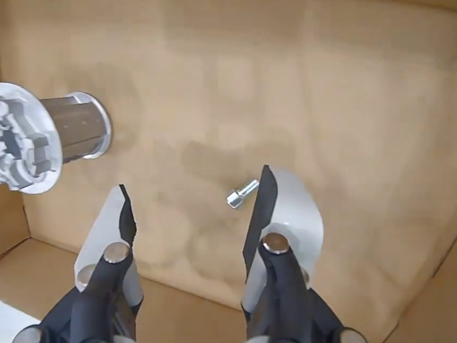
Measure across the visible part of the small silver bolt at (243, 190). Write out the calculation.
True span ≈ 2.2 cm
Edge pixels: (229, 205), (255, 179)
Span in pixels = √((255 − 229)² + (205 − 179)²) = 37 px
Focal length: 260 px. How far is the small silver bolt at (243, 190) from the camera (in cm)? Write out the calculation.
Depth = focal length × true span ÷ span in pixels = 260 × 2.2 ÷ 37 = 15.5 cm
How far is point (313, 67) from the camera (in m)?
0.122
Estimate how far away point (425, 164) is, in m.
0.120
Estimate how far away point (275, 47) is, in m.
0.125
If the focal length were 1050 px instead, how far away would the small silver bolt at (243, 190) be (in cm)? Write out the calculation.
Depth = focal length × true span ÷ span in pixels = 1050 × 2.2 ÷ 37 = 62.4 cm
